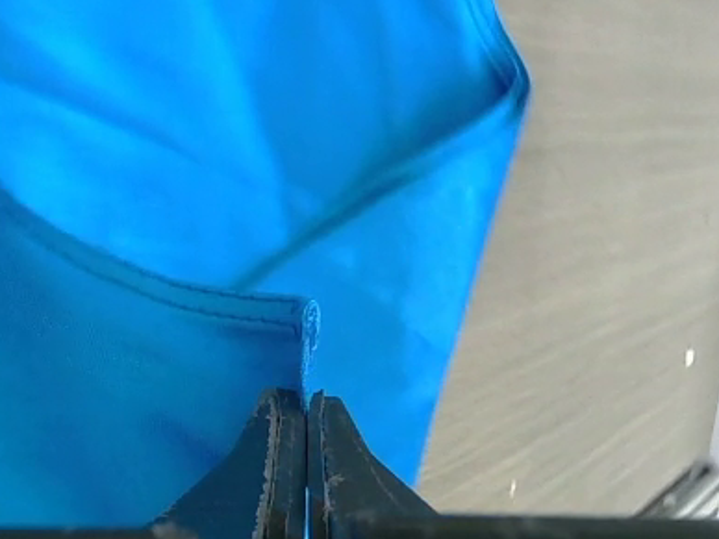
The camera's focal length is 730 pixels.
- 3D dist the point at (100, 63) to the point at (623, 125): 31.1 centimetres.
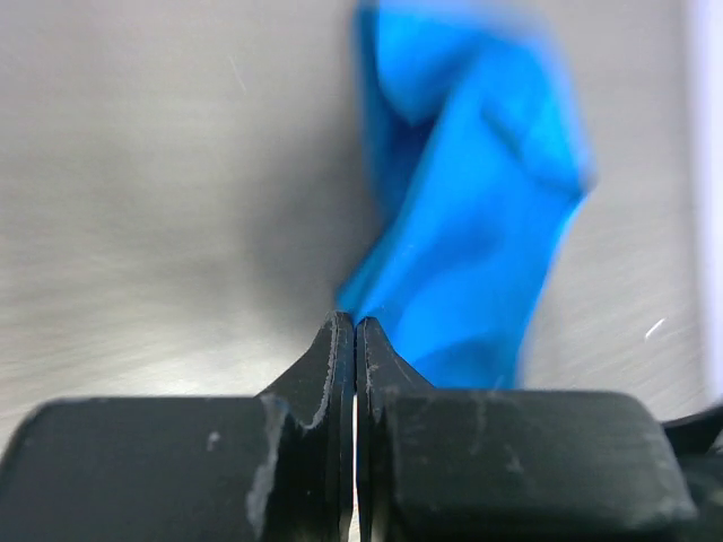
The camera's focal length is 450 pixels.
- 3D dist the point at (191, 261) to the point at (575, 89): 37.9 centimetres.
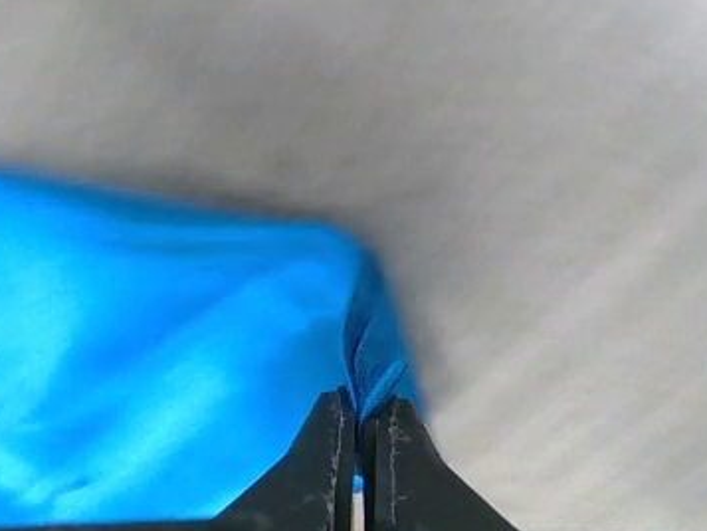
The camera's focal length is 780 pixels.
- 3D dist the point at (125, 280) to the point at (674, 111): 12.1 centimetres.
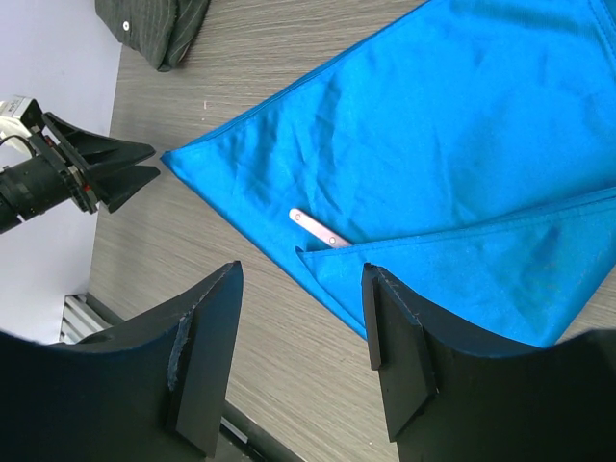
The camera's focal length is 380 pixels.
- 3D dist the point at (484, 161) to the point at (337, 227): 13.6 centimetres.
